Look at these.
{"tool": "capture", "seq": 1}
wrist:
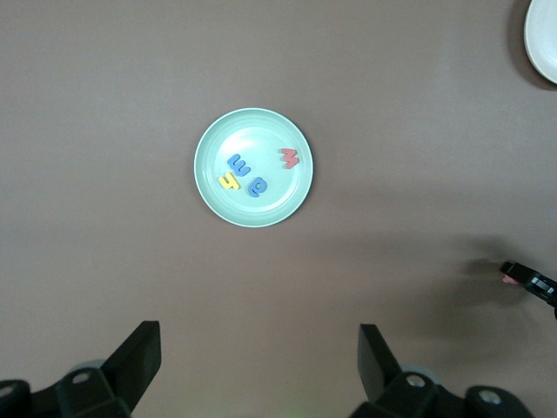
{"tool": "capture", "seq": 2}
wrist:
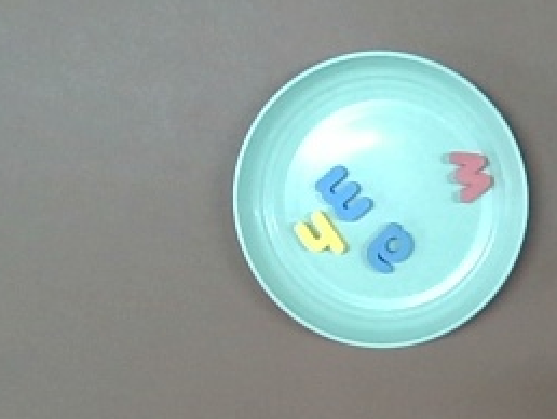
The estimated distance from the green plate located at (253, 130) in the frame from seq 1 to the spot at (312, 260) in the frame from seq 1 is 0.256 metres.
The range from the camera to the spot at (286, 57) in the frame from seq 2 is 0.599 metres.
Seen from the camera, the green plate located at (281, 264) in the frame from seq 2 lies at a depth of 0.595 metres.
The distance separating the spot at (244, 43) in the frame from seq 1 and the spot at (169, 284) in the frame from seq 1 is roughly 0.445 metres.
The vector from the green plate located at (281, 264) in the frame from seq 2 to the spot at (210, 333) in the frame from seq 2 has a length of 0.077 metres.
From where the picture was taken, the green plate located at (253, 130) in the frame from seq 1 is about 0.569 metres away.
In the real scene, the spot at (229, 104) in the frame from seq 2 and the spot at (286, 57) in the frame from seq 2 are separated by 0.051 metres, point to point.
